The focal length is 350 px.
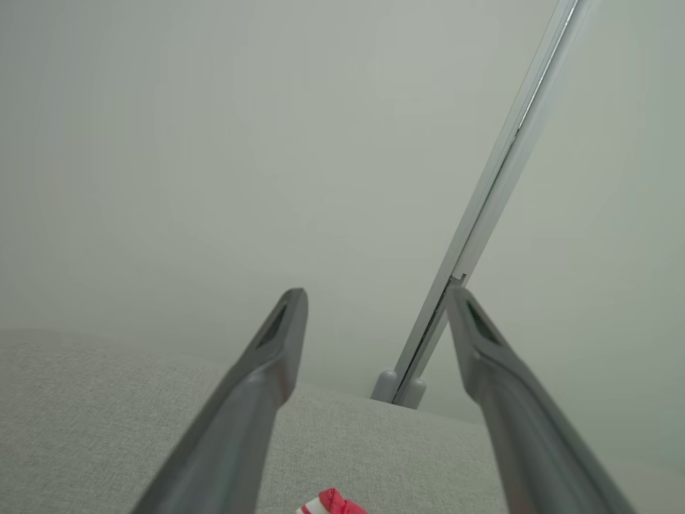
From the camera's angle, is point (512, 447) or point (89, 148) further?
point (89, 148)

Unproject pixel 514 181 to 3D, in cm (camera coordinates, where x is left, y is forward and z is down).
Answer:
(-33.3, 64.5, -14.6)

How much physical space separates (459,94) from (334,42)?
0.752ft

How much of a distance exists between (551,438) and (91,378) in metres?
0.40

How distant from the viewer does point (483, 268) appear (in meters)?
0.69

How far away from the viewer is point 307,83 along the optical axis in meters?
0.60

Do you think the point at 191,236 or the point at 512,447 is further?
the point at 191,236

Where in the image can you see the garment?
(328, 504)

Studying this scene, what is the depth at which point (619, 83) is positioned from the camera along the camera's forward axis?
0.60 m

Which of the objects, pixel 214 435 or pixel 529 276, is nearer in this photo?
pixel 214 435

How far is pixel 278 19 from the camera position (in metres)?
0.58

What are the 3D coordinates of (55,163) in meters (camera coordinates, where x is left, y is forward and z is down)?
(0.480, 0.630, -0.157)

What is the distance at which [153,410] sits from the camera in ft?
1.05

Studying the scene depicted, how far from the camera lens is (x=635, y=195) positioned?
2.133 ft

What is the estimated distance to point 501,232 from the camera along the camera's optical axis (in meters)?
0.67

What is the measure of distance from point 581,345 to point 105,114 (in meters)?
1.04

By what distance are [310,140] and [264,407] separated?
0.60m

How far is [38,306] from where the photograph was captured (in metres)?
0.70
